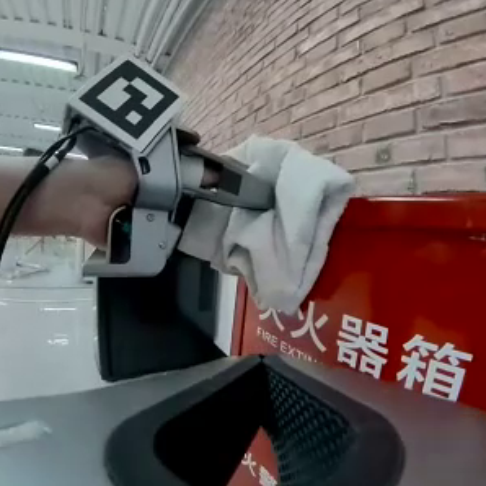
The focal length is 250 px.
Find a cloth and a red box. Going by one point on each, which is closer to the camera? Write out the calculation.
Cloth: at (276, 248), depth ≈ 22.7 cm
Red box: at (463, 271), depth ≈ 12.9 cm
Compare the depths: 12.9 < 22.7
Closer to the camera: red box
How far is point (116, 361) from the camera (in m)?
0.646
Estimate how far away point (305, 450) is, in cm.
6.8
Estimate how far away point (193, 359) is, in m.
0.801
